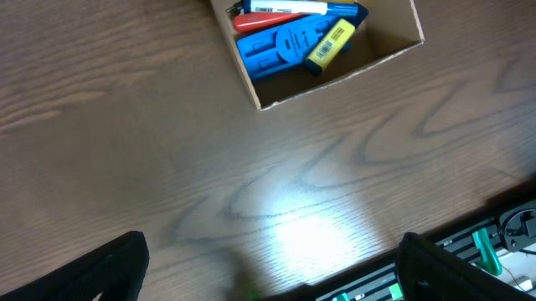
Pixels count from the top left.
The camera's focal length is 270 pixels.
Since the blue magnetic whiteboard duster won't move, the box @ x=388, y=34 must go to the left in the image to meet it.
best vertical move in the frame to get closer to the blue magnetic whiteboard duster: up
